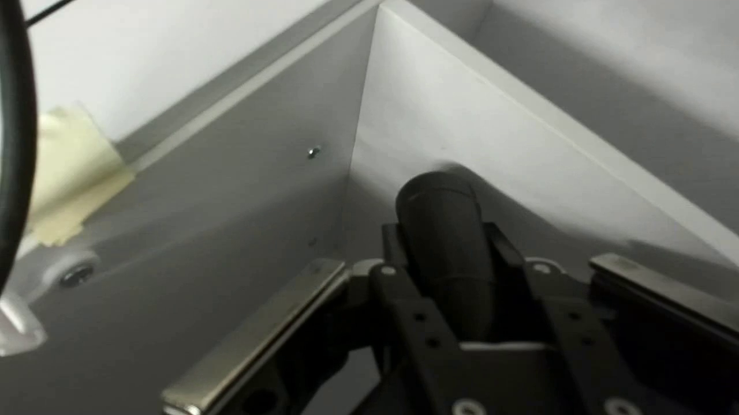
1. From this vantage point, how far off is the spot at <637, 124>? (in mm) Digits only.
227
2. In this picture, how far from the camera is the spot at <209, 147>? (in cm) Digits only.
13.2
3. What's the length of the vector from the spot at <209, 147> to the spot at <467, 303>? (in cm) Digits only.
9.2
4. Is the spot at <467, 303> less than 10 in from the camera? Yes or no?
Yes.
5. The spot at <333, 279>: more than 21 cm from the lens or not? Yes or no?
No.
